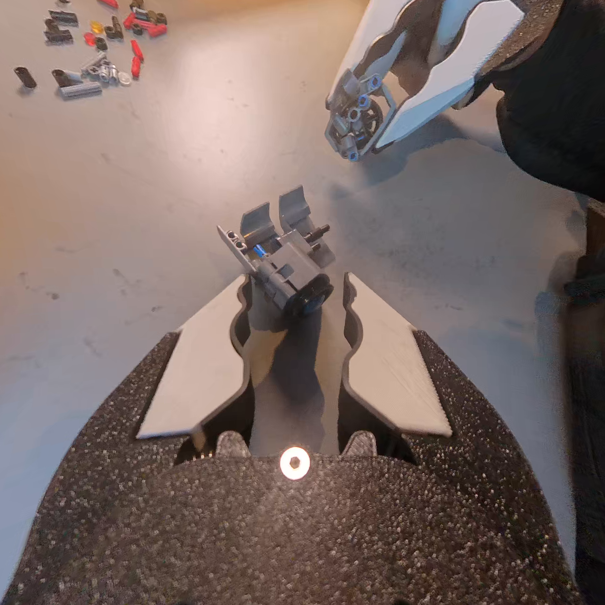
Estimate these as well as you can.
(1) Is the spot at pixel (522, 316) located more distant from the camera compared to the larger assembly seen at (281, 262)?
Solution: yes
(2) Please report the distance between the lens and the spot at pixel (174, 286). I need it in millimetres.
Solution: around 157 millimetres
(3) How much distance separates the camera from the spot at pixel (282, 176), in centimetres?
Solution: around 20.1 centimetres
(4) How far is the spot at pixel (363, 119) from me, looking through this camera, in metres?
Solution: around 0.163 metres
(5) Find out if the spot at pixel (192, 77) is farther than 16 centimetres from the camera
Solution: yes
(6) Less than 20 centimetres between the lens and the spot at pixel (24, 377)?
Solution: yes
